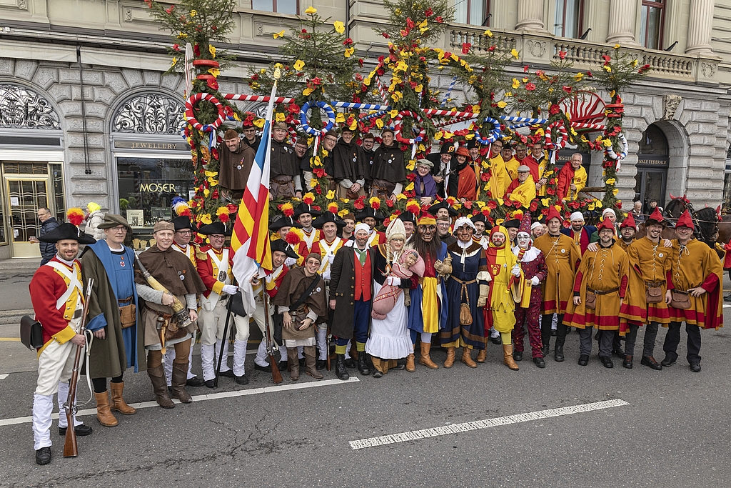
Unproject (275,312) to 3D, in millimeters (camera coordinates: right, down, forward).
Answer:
(-1185, 899, 5926)

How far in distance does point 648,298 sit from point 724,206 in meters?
15.1

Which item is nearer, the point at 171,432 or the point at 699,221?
the point at 171,432

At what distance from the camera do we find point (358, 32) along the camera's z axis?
1512 cm

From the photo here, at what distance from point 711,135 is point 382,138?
722 inches

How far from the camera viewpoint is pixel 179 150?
14188 millimetres

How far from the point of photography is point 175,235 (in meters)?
5.16

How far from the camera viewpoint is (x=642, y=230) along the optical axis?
8234mm

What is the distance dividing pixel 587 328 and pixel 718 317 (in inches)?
66.1

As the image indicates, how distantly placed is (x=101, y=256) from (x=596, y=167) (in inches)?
743

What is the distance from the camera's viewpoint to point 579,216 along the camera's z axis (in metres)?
7.77

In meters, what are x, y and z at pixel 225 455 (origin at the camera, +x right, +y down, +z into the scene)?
(-1.22, 1.84, 3.93)

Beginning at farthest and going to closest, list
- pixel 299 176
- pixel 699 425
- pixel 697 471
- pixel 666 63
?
pixel 666 63 → pixel 299 176 → pixel 699 425 → pixel 697 471

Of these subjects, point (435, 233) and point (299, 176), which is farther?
point (299, 176)

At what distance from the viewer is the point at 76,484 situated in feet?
11.5

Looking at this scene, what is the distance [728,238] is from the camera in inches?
429

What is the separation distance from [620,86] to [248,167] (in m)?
8.28

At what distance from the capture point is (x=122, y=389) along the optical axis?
15.6ft

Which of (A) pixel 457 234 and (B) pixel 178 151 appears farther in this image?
(B) pixel 178 151

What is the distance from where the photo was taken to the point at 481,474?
3654mm

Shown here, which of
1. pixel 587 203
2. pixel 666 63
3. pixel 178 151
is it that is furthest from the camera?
pixel 666 63

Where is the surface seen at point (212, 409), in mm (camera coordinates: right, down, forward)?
(-1640, 1766, 4836)

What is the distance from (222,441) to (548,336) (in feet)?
15.4
